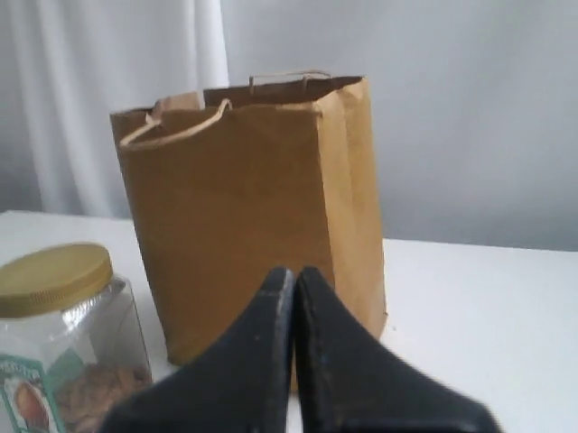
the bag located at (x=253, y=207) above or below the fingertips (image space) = Above.
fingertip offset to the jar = Left: 16.9 centimetres, down: 14.0 centimetres, forward: 18.3 centimetres.
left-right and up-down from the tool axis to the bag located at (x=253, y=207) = Left: 2.7 centimetres, down: 5.9 centimetres.
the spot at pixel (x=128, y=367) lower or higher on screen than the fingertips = Lower.
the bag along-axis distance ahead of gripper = 23.4 centimetres.
